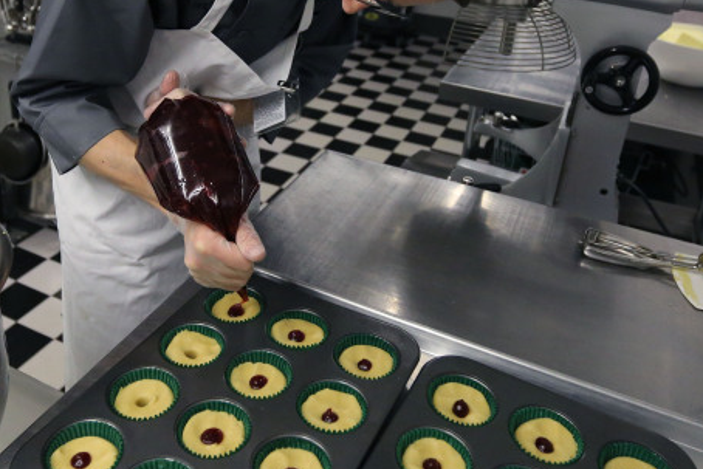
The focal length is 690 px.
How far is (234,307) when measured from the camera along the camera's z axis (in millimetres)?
1106

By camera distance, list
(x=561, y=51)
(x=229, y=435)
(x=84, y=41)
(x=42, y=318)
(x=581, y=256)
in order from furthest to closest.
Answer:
(x=42, y=318) > (x=561, y=51) > (x=581, y=256) > (x=84, y=41) > (x=229, y=435)

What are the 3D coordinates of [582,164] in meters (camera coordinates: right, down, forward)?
(0.60, -0.19, 1.86)

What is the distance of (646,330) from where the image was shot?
1245 millimetres

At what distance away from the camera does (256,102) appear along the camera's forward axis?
5.29 feet

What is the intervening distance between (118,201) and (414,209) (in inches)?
24.9

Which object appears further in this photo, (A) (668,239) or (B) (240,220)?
(A) (668,239)

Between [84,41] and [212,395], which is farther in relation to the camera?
[84,41]

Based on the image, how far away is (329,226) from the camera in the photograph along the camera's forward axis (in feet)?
4.61

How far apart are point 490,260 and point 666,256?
0.35m

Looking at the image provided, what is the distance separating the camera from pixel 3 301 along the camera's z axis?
2667 mm

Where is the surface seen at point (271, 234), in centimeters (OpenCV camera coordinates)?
(-16, -1, 135)

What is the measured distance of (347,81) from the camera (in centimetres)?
542

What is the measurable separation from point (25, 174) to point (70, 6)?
195 centimetres

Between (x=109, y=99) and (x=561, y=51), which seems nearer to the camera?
(x=109, y=99)

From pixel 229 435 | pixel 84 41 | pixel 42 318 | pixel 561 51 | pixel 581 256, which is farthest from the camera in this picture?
pixel 42 318

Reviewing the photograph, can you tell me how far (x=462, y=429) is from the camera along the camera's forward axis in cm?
96

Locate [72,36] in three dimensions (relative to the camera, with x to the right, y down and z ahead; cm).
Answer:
(-49, -35, 113)

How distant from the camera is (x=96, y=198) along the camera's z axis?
142 cm

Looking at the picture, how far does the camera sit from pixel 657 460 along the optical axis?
0.97 metres

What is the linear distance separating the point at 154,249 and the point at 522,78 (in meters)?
1.30

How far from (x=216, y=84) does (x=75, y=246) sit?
484 millimetres

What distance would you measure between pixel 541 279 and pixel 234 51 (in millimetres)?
748
